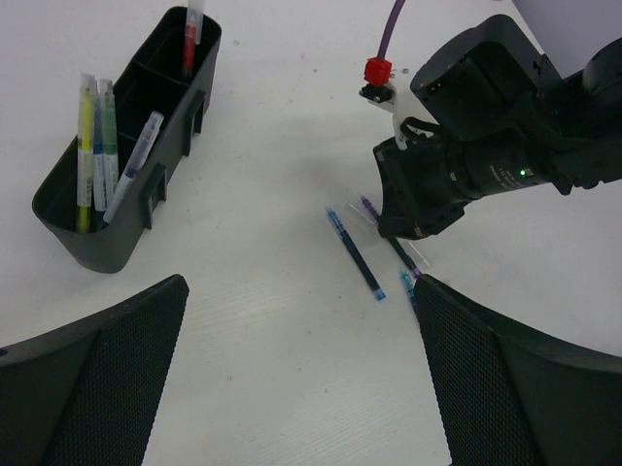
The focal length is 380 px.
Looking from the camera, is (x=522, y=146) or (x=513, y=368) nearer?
(x=513, y=368)

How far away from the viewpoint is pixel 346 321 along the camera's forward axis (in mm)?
392

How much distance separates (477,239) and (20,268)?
49.5 cm

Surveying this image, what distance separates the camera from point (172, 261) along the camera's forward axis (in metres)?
0.355

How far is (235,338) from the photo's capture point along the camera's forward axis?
1.144 feet

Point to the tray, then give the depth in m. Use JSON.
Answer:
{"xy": [97, 253], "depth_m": 0.281}

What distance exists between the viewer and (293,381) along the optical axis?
1.153 feet

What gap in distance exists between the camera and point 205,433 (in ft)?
1.024

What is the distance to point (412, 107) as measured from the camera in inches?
12.76

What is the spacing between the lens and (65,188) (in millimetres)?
275

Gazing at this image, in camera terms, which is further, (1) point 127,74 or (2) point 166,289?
(1) point 127,74

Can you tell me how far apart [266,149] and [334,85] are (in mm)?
153

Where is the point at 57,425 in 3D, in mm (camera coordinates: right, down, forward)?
(-53, 39, 77)

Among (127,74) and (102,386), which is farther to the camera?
(127,74)

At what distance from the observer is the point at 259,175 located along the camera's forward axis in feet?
1.389

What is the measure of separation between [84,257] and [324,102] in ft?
1.114

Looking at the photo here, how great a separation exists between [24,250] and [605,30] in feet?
3.120

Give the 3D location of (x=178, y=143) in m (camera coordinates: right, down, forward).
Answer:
(-0.130, -0.087, 0.353)
